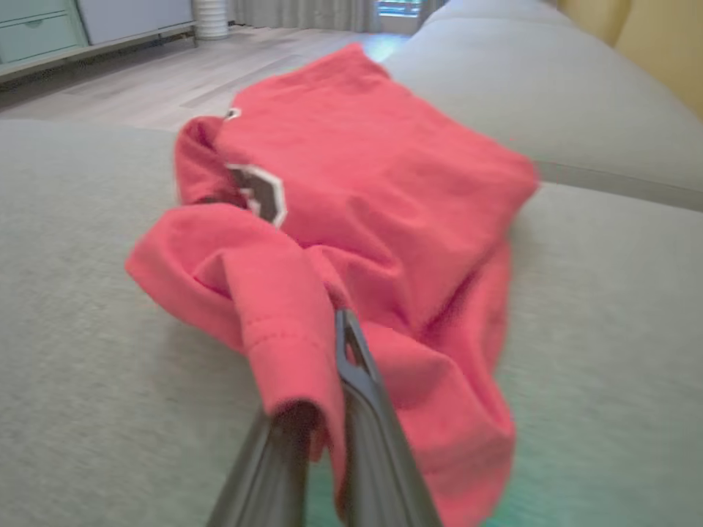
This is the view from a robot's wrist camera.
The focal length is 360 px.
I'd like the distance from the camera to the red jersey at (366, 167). Around 16.2 cm.
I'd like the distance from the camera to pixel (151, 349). Around 13.7 cm.
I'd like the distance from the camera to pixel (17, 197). Around 22.8 cm.
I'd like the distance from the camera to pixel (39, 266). Around 17.3 cm.
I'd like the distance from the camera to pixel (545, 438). Around 12.0 cm.
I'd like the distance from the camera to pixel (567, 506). Around 10.5 cm.
